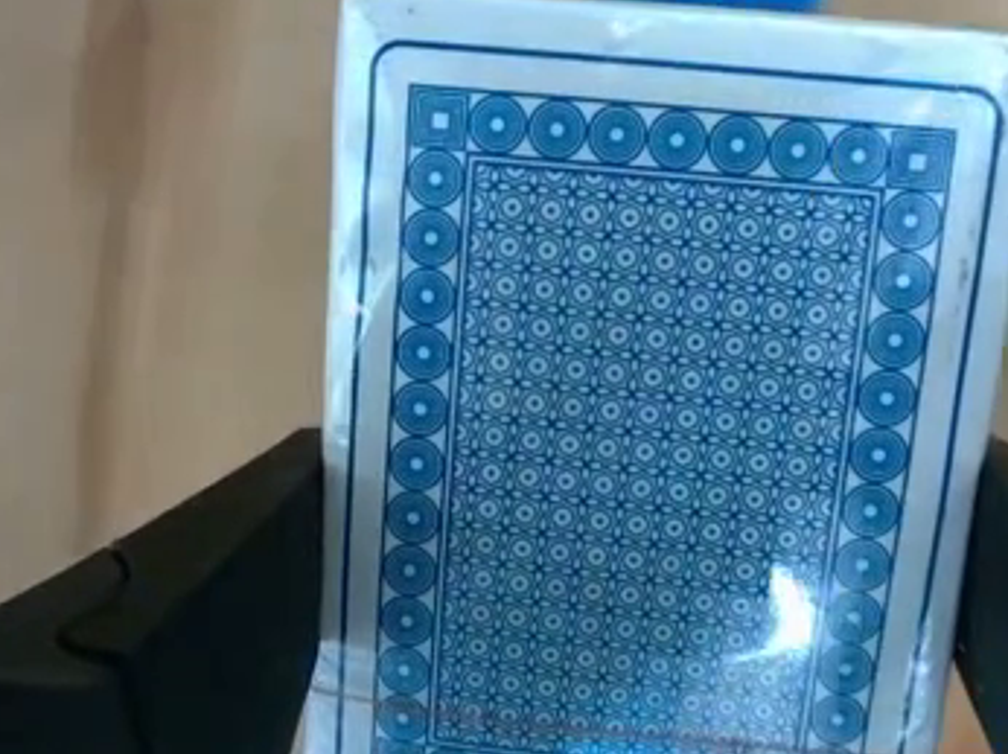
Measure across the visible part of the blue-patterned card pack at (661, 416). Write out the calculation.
Physical size ≈ 6.2 cm
Endpoints: (326, 398), (986, 434)
Apparent size = √((986 − 326)² + (434 − 398)²) = 661 px
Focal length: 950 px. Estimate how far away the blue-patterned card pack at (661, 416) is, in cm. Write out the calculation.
Depth = focal length × physical size / apparent size = 950 × 6.2 / 661 = 8.9 cm
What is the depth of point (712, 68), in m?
0.083
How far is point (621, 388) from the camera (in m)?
0.088
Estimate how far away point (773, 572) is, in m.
0.089
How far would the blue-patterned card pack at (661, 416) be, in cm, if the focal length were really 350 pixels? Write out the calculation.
Depth = focal length × physical size / apparent size = 350 × 6.2 / 661 = 3.3 cm
